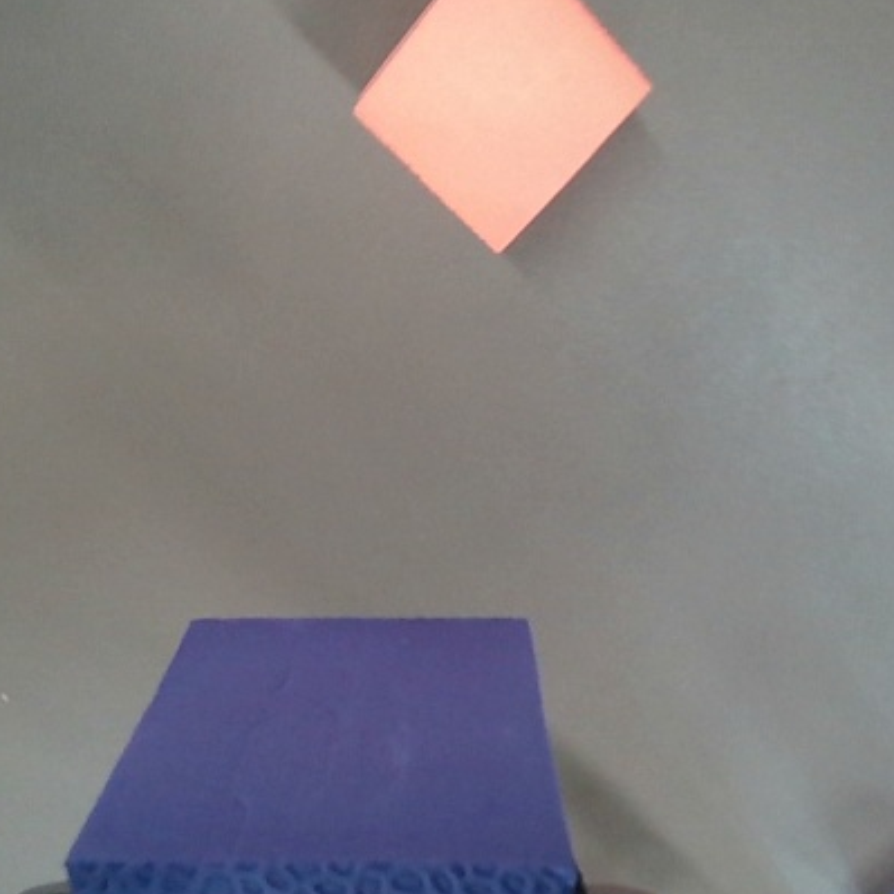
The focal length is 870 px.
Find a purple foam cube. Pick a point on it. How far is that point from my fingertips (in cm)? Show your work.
Where the fingertips would meet: at (353, 866), depth ≈ 16.4 cm
Purple foam cube: at (323, 865), depth ≈ 9.8 cm
Ahead = object depth - fingertip depth = 9.8 - 16.4 = -6.6 cm
Right of the fingertips ≈ 0.1 cm
Down from the fingertips ≈ -2.5 cm
Distance = √(ahead² + right² + down²) = √((-6.6)² + 0.1² + (-2.5)²) = 7.1 cm
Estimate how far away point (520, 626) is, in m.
0.147
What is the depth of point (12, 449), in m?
0.371
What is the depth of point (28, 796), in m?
0.491
